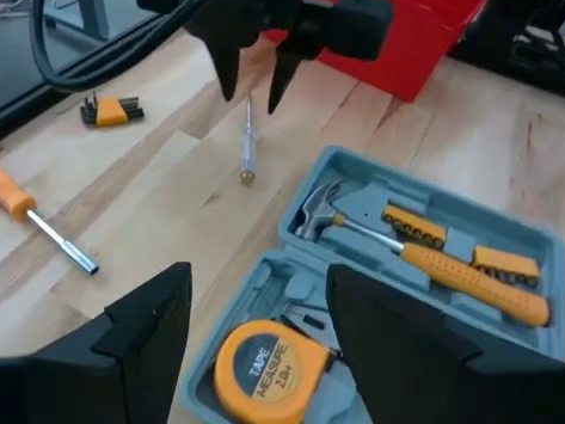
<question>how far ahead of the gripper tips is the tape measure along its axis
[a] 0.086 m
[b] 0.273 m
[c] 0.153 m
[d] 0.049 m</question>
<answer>a</answer>
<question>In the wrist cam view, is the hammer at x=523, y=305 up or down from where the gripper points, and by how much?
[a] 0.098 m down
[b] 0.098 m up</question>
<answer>a</answer>
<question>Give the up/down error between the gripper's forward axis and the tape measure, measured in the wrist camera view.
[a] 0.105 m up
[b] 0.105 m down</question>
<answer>b</answer>
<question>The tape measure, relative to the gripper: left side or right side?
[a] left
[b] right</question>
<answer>b</answer>
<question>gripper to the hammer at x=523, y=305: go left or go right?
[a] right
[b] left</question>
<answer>a</answer>
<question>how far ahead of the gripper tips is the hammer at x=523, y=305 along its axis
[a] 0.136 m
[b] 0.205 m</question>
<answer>a</answer>
